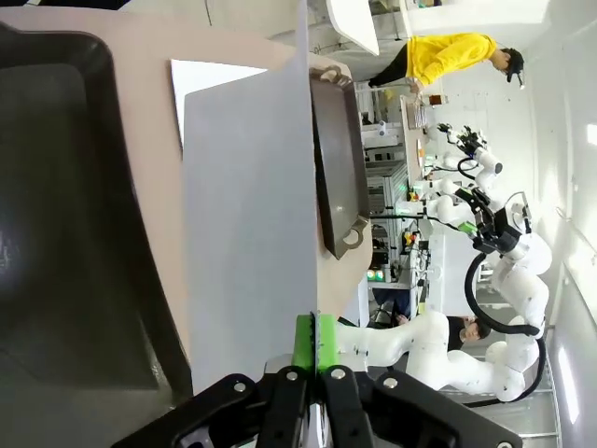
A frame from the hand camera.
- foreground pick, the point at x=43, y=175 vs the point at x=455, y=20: The point at x=43, y=175.
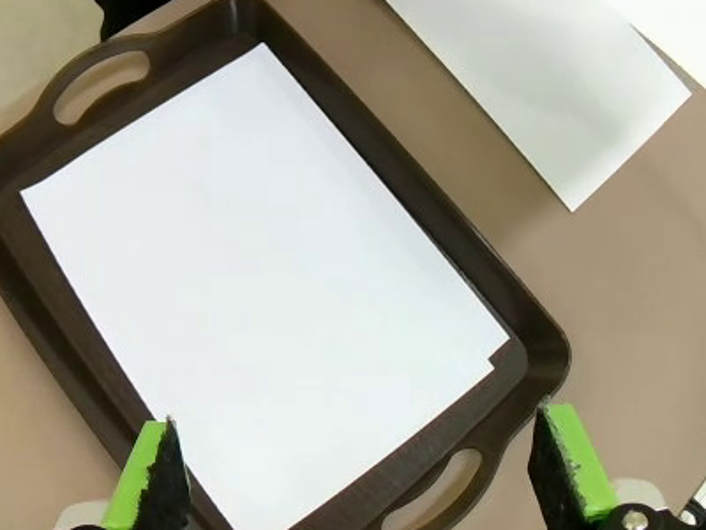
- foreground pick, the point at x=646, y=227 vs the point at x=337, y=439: The point at x=337, y=439.
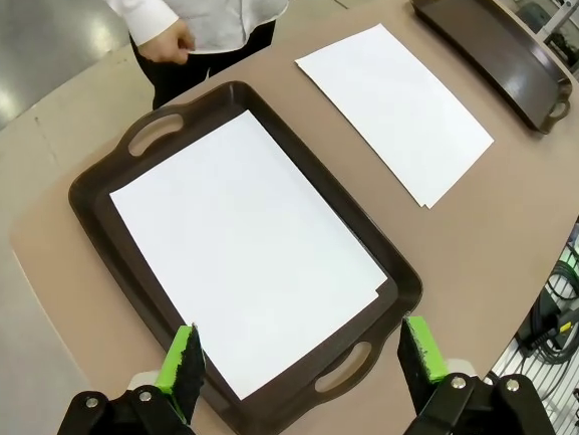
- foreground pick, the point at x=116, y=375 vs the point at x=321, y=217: The point at x=116, y=375.
